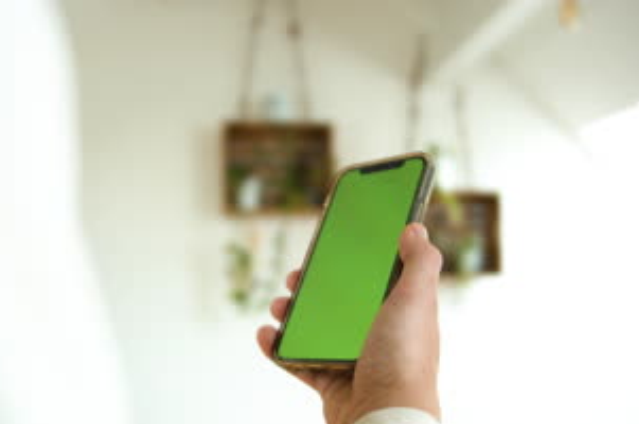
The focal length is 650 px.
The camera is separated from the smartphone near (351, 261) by 412 millimeters.
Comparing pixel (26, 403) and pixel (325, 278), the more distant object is pixel (325, 278).
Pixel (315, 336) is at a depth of 422 millimeters.
